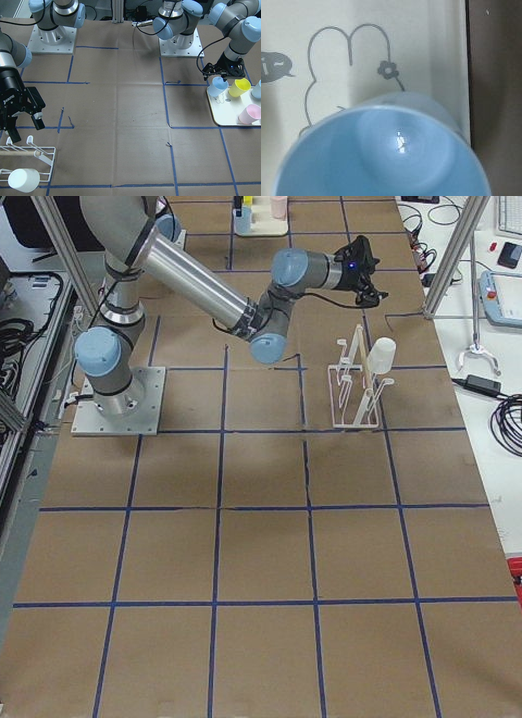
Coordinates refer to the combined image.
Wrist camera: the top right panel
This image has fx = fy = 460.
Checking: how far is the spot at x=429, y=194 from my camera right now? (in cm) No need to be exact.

Maybe 24 centimeters.

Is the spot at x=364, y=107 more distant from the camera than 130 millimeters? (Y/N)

Y

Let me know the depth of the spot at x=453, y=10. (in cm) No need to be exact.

The depth is 23 centimeters.

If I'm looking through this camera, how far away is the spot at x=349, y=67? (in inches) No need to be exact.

9 inches or so.

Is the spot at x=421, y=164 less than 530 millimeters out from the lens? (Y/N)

Y

